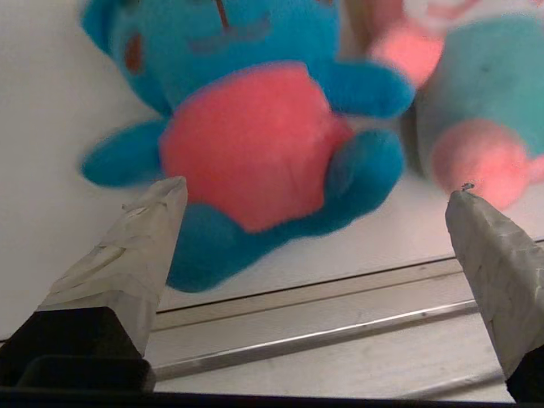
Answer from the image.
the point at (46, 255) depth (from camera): 8.7 inches
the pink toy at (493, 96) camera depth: 7.9 inches
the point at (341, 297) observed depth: 9.3 inches
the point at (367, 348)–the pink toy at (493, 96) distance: 6.6 inches
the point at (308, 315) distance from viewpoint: 9.1 inches
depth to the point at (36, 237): 8.8 inches
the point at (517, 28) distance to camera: 8.2 inches
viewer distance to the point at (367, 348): 9.1 inches
